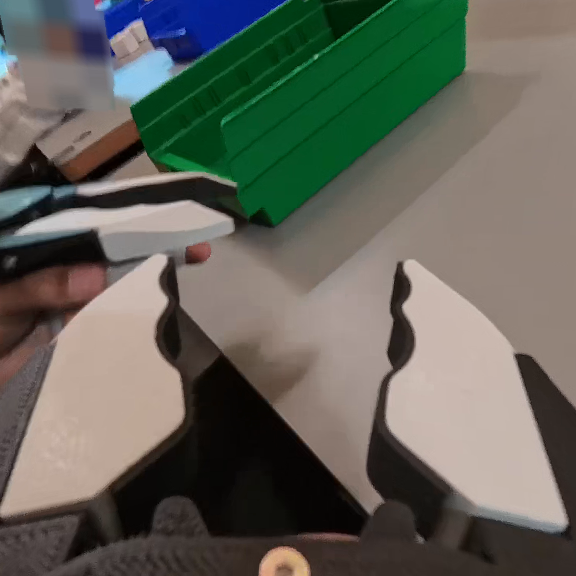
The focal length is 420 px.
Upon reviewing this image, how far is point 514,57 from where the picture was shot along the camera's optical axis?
40.3 centimetres

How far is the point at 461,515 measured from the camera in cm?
6.3

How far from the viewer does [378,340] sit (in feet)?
0.795

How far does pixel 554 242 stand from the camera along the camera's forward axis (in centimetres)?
24.1

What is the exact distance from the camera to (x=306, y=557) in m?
0.053

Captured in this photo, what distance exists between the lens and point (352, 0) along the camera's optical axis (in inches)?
18.69

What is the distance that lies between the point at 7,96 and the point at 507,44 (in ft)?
2.784

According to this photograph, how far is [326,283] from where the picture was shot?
0.291 metres

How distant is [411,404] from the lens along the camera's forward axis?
7.9cm

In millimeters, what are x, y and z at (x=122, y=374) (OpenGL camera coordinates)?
(-32, -17, -83)

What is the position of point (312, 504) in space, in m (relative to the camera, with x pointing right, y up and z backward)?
(0.011, -0.101, -0.199)

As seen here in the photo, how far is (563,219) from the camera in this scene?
250mm

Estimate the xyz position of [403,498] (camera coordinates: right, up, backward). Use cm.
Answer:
(2.0, -3.6, -7.3)
